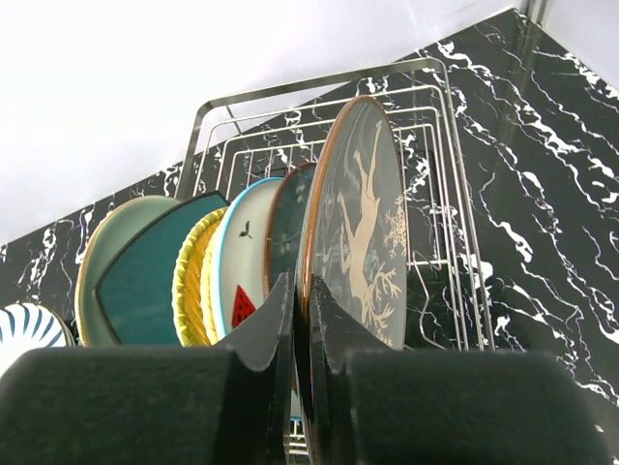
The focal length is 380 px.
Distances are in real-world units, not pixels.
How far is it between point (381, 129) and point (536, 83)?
0.407 metres

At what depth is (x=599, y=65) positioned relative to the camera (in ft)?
1.584

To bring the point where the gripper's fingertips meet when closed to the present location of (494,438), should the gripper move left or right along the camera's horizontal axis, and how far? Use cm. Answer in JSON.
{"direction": "right", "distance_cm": 1.6}

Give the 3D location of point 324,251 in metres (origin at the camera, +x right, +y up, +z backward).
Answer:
(0.006, -0.006, -0.156)

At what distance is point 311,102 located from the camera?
60.0 centimetres

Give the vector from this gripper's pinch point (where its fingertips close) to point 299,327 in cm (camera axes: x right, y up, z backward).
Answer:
(-0.2, -1.0, 3.0)

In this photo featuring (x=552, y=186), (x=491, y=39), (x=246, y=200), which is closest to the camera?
(x=246, y=200)

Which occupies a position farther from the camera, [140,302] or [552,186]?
[552,186]

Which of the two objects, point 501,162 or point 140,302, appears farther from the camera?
point 501,162

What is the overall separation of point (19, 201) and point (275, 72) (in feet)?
1.467

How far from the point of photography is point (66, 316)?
0.537 m

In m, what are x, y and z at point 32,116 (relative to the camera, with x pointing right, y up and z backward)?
(-0.360, 0.154, -0.482)

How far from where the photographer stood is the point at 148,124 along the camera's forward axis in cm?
54.7

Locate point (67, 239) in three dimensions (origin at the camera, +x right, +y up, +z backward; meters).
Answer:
(-0.398, -0.006, -0.610)

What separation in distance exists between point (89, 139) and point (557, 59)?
2.166 feet

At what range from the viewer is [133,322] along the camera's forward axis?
0.290 meters

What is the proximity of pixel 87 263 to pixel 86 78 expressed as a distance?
30.2cm

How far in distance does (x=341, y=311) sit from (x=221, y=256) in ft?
0.551

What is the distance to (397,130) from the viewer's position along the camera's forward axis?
51.3cm

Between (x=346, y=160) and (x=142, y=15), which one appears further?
(x=142, y=15)

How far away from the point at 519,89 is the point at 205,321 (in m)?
0.494

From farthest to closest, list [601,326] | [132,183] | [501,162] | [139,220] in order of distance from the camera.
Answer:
[132,183] > [501,162] > [601,326] > [139,220]

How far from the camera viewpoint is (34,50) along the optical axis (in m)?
0.423

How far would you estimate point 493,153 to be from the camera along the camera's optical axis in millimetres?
467

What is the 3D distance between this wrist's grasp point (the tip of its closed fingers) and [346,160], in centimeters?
6.4

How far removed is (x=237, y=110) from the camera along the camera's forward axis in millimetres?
578

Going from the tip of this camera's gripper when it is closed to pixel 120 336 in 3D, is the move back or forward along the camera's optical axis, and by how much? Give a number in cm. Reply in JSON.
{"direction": "forward", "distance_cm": 13.1}
